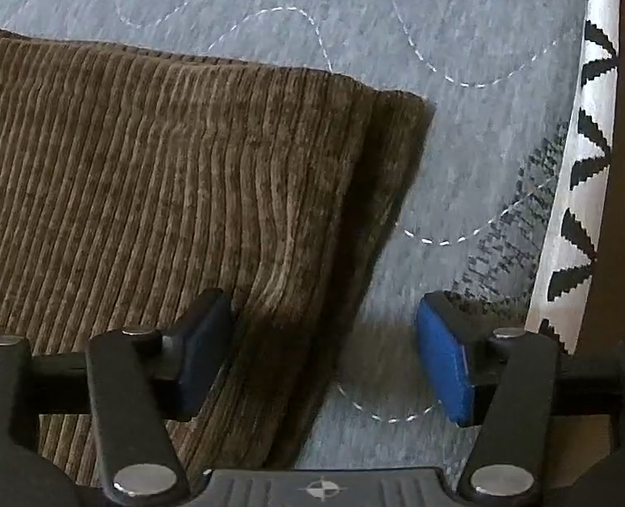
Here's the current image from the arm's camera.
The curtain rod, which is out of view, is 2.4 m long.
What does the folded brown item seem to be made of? It looks like ribbed corduroy fabric.
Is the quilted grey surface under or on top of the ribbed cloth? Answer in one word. Under
Tell me if the surface at (104, 101) is farther away than the surface at (443, 224). Write 1 for yes and 0 for no. 1
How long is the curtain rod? The curtain rod is 2.4 m long.
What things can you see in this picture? Folded brown cloth, grey quilted surface, patterned edging, gripper
